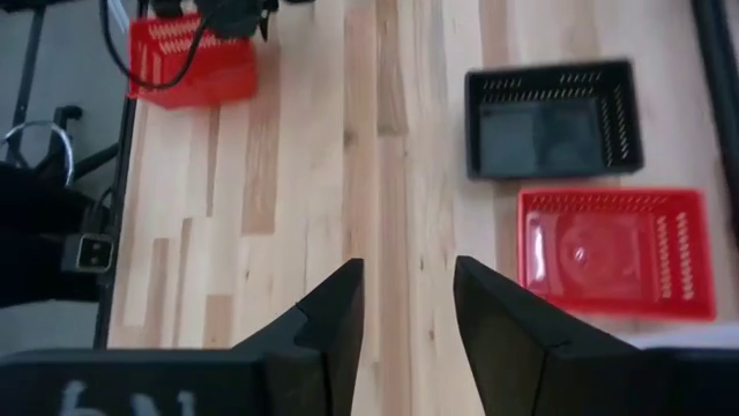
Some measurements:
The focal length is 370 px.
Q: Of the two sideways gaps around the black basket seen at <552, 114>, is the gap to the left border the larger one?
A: Yes
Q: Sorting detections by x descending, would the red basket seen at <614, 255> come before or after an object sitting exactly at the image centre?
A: Before
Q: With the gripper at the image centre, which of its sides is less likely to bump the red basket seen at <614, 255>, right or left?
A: Left
